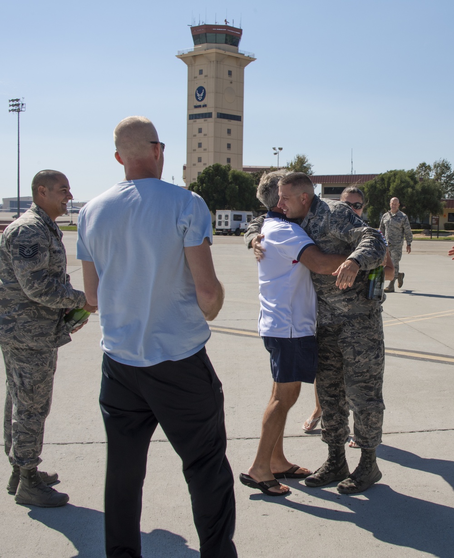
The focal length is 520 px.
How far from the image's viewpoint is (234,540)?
2660 mm

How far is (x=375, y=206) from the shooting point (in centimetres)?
5609

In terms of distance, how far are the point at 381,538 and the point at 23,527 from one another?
1.90 m

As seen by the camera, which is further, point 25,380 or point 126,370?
point 25,380

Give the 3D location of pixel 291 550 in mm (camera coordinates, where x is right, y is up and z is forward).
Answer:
(318, -1344, 2570)

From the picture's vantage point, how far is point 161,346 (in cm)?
218

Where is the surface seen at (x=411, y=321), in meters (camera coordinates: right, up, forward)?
(2.93, -0.67, 8.24)

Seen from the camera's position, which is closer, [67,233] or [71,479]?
[71,479]

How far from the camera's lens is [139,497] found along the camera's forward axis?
2336mm

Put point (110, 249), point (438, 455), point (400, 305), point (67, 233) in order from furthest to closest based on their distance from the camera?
point (67, 233) > point (400, 305) > point (438, 455) > point (110, 249)

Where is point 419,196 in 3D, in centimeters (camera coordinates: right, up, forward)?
(1961, 843, 5288)

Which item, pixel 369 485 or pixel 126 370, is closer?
pixel 126 370

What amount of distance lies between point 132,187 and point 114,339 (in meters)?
0.66

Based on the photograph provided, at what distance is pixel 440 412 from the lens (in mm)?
4320

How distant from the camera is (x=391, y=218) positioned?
11.6 m

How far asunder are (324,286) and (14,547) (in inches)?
87.6

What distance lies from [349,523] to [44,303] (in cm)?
209

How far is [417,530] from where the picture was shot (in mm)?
2748

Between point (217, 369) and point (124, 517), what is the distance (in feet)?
10.8

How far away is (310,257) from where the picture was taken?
3080 millimetres

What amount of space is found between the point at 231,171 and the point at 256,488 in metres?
71.7

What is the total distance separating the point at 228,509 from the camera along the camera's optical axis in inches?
87.4

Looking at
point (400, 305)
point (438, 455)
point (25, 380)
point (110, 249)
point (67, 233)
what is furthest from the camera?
point (67, 233)
